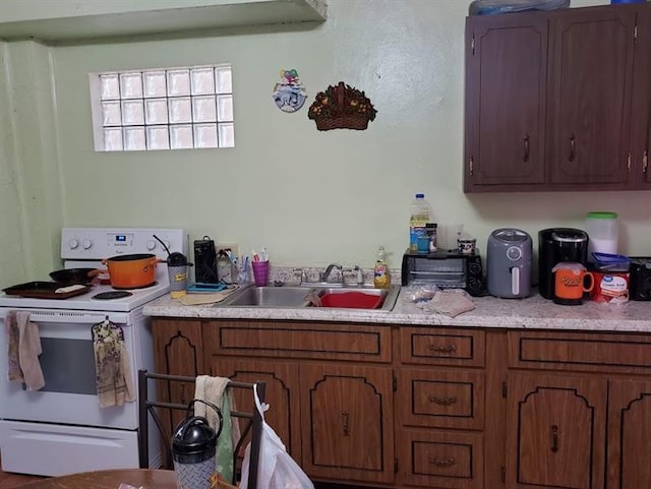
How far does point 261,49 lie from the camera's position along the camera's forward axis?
2857 mm

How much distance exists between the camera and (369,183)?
9.31 feet

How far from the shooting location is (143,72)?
9.96 ft

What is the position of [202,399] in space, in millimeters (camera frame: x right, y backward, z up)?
(-329, -1532, -414)

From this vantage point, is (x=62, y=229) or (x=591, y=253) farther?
(x=62, y=229)

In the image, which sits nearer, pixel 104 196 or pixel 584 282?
pixel 584 282

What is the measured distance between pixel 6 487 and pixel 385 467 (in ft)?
5.69

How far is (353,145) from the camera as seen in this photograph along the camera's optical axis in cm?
282

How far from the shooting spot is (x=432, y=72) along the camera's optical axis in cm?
270

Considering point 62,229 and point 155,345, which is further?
point 62,229

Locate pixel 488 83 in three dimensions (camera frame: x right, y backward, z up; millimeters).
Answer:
(689, -2412, 678)

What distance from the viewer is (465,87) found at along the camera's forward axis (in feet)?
8.02

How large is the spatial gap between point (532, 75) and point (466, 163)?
1.44 ft

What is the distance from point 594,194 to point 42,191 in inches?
110

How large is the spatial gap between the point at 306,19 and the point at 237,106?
1.79 ft

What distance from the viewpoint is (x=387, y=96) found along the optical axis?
2.76 m

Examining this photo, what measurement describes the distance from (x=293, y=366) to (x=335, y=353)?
192 mm

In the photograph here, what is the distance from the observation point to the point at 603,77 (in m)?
2.31

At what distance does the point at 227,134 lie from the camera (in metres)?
3.01

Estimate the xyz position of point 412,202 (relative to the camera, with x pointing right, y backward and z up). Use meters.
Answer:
(0.43, -2.80, 0.20)

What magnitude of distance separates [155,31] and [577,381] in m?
2.53
